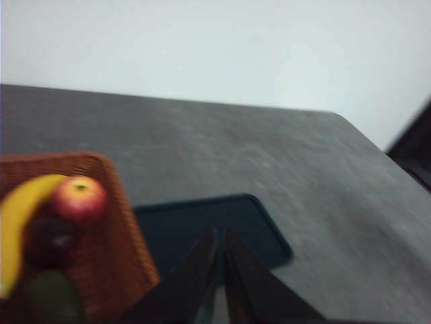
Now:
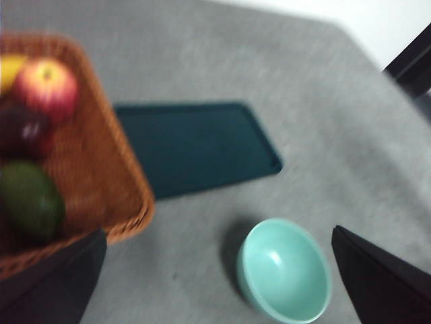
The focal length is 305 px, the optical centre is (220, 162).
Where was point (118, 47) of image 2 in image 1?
[138, 154]
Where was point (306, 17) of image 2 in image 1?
[303, 111]
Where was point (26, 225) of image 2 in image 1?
out of view
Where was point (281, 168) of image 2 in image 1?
[292, 258]
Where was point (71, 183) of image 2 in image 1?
[93, 287]
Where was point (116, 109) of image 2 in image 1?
[135, 211]
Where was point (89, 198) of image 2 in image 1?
[108, 301]
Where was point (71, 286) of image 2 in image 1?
on the gripper
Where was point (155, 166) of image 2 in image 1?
[170, 264]
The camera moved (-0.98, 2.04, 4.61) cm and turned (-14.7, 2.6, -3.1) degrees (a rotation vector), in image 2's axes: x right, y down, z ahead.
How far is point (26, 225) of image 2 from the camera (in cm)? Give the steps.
In image 1: out of view, so can't triangulate
Depth by eye ≈ 28.0 cm
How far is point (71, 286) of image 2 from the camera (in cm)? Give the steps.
In image 1: it moves with the camera, so can't triangulate
Depth by eye ≈ 9.9 cm
